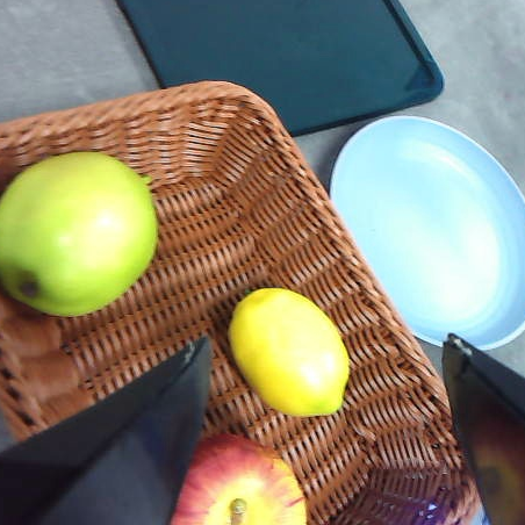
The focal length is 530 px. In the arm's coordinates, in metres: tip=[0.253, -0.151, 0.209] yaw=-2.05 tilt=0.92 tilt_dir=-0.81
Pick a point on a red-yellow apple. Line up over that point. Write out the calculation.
Red-yellow apple: pixel (238, 483)
Spot straight below the gripper: (213, 432)
Offset right in the image ≈ 0.010 m
Offset up in the image ≈ -0.022 m
Image right, in the arm's axes = (cos(yaw), sin(yaw)) = (cos(-2.05), sin(-2.05)) = (-0.461, -0.887)
Image up, in the arm's axes = (-sin(yaw), cos(yaw)) = (0.887, -0.461)
Move = offset right · image right + offset up · image up = 0.010 · (-0.461, -0.887) + (-0.022) · (0.887, -0.461) = (-0.024, 0.001) m
Goal = tip + move = (0.253, -0.151) + (-0.024, 0.001) = (0.229, -0.150) m
Length of the move = √((-0.024)² + 0.001²) = 0.024 m
Lined up to begin with (within 0.02 m)? 0.024 ≥ 0.02, so no
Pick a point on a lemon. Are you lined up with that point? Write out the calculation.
Lemon: pixel (289, 351)
Spot straight below the gripper: (213, 432)
Offset right in the image ≈ 0.035 m
Offset up in the image ≈ 0.043 m
Image right, in the arm's axes = (cos(yaw), sin(yaw)) = (cos(-2.05), sin(-2.05)) = (-0.461, -0.887)
Image up, in the arm's axes = (-sin(yaw), cos(yaw)) = (0.887, -0.461)
Move = offset right · image right + offset up · image up = 0.035 · (-0.461, -0.887) + 0.043 · (0.887, -0.461) = (0.022, -0.051) m
Goal = tip + move = (0.253, -0.151) + (0.022, -0.051) = (0.275, -0.202) m
Length of the move = √(0.022² + (-0.051)²) = 0.056 m
Lined up (within 0.02 m)? 0.056 ≥ 0.02, so no
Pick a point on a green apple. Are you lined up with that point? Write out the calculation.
Green apple: pixel (72, 228)
Spot straight below the gripper: (213, 432)
Offset right in the image ≈ -0.076 m
Offset up in the image ≈ 0.082 m
Image right, in the arm's axes = (cos(yaw), sin(yaw)) = (cos(-2.05), sin(-2.05)) = (-0.461, -0.887)
Image up, in the arm's axes = (-sin(yaw), cos(yaw)) = (0.887, -0.461)
Move = offset right · image right + offset up · image up = -0.076 · (-0.461, -0.887) + 0.082 · (0.887, -0.461) = (0.108, 0.030) m
Goal = tip + move = (0.253, -0.151) + (0.108, 0.030) = (0.361, -0.121) m
Length of the move = √(0.108² + 0.030²) = 0.112 m
Lined up (within 0.02 m)? 0.112 ≥ 0.02, so no
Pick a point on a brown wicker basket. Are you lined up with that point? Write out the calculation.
Brown wicker basket: pixel (247, 220)
Spot straight below the gripper: (213, 432)
Offset right in the image ≈ 0.018 m
Offset up in the image ≈ 0.143 m
Image right, in the arm's axes = (cos(yaw), sin(yaw)) = (cos(-2.05), sin(-2.05)) = (-0.461, -0.887)
Image up, in the arm's axes = (-sin(yaw), cos(yaw)) = (0.887, -0.461)
Move = offset right · image right + offset up · image up = 0.018 · (-0.461, -0.887) + 0.143 · (0.887, -0.461) = (0.119, -0.082) m
Goal = tip + move = (0.253, -0.151) + (0.119, -0.082) = (0.372, -0.233) m
Length of the move = √(0.119² + (-0.082)²) = 0.145 m
Lined up (within 0.02 m)? 0.145 ≥ 0.02, so no
